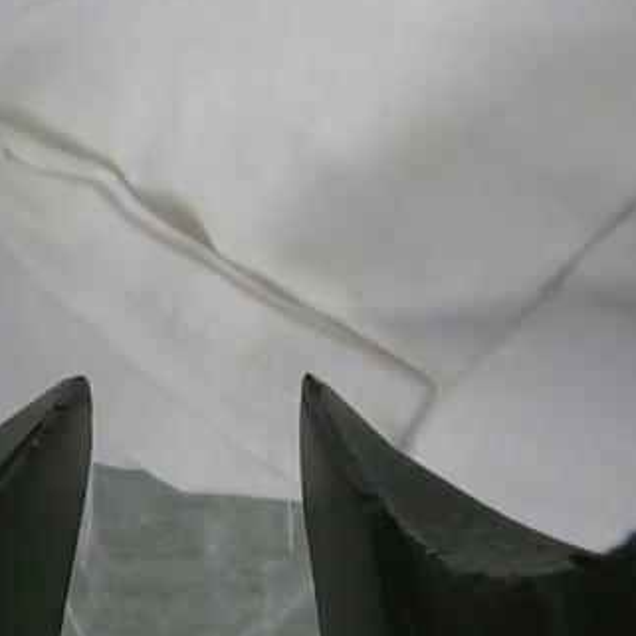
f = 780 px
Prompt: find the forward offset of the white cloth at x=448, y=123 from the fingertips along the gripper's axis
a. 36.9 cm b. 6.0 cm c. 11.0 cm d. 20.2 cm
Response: b

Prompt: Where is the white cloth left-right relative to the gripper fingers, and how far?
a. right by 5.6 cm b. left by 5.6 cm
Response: a

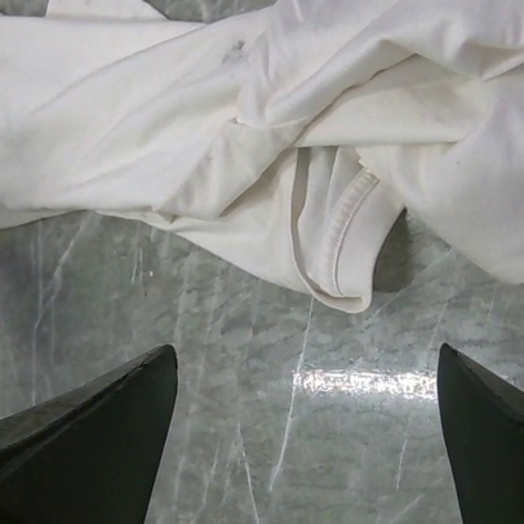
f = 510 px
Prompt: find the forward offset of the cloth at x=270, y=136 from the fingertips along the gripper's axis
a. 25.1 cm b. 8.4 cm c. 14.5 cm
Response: c

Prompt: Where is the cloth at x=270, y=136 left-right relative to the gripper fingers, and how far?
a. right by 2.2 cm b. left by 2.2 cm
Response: b

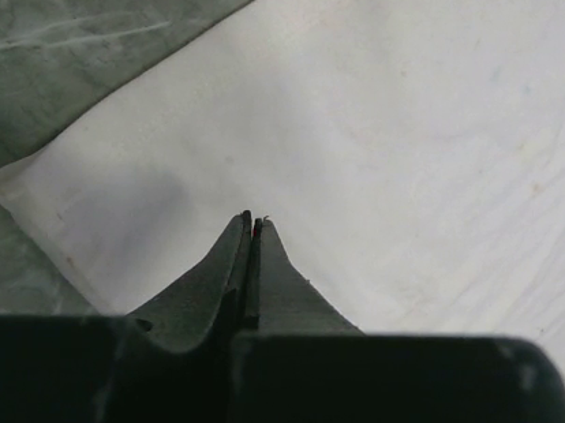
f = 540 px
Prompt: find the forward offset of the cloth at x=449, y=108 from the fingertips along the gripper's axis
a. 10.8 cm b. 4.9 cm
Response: a

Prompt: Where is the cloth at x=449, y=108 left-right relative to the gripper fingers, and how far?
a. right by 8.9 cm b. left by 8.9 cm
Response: a

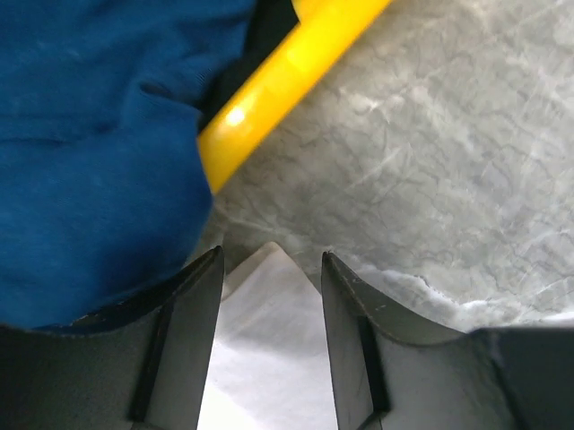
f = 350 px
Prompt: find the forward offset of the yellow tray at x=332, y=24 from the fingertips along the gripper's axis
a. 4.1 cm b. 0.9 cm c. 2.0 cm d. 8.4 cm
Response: b

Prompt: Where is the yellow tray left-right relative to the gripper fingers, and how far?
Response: Right by 1.7 cm.

